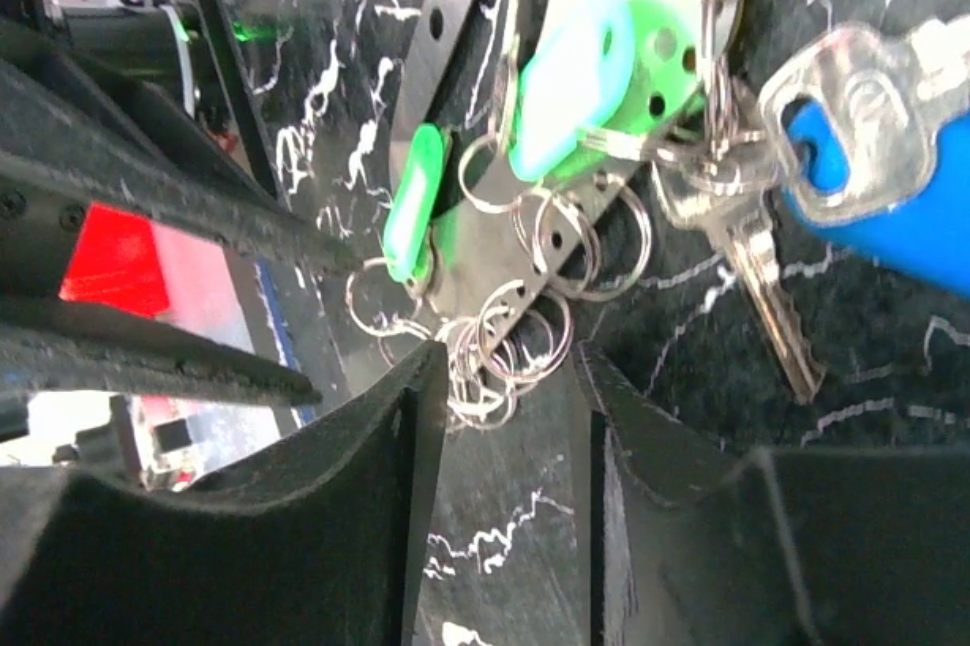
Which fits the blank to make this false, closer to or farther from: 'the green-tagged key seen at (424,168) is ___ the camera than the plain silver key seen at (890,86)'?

closer to

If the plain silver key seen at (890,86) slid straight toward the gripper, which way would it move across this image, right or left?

left

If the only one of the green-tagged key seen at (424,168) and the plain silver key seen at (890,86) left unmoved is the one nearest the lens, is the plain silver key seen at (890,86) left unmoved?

yes

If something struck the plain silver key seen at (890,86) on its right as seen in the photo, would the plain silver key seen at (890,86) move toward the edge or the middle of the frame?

the middle

